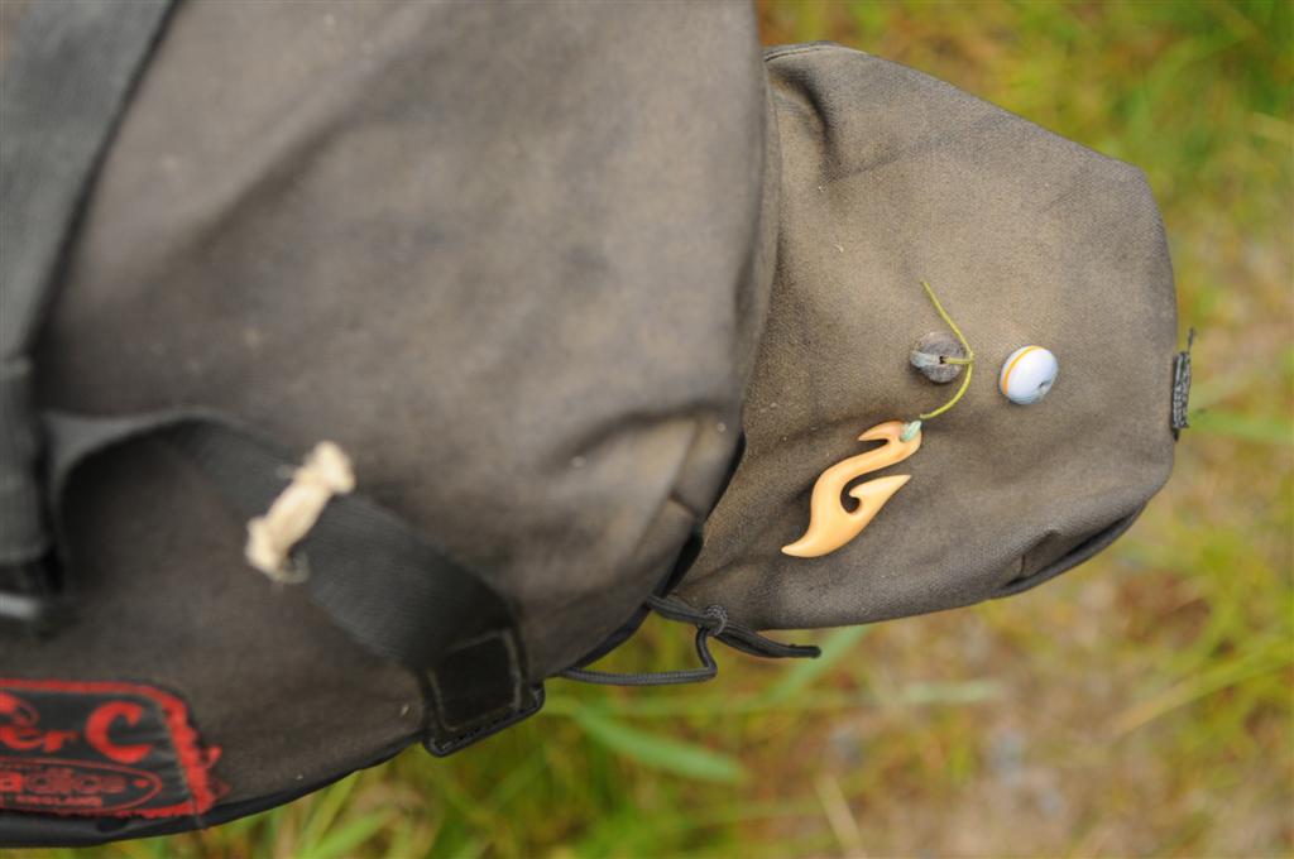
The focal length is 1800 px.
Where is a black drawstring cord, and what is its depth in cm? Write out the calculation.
Pixel: (703, 651)
Edge pixels: (560, 675), (816, 648)
Span in pixels = √((816 − 560)² + (675 − 648)²) = 257 px
Physical span ≈ 8.1 cm
Distance = focal length × physical span ÷ span in pixels = 1800 × 8.1 ÷ 257 = 56.7 cm
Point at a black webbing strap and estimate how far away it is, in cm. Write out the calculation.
Pixel: (353, 572)
Edge pixels: (49, 417), (538, 700)
Span in pixels = √((538 − 49)² + (700 − 417)²) = 565 px
Physical span ≈ 14.6 cm
Distance = focal length × physical span ÷ span in pixels = 1800 × 14.6 ÷ 565 = 46.5 cm
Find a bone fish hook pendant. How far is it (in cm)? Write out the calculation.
Pixel: (866, 493)
Edge pixels: (800, 556), (905, 425)
Span in pixels = √((905 − 800)² + (556 − 425)²) = 168 px
Physical span ≈ 5.2 cm
Distance = focal length × physical span ÷ span in pixels = 1800 × 5.2 ÷ 168 = 55.7 cm
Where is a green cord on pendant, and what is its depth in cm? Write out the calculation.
Pixel: (957, 361)
Edge pixels: (910, 440), (933, 289)
Span in pixels = √((933 − 910)² + (440 − 289)²) = 153 px
Physical span ≈ 4.6 cm
Distance = focal length × physical span ÷ span in pixels = 1800 × 4.6 ÷ 153 = 54.1 cm
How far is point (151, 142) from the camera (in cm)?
45.8
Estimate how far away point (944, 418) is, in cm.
56.0
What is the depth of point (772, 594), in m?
0.570
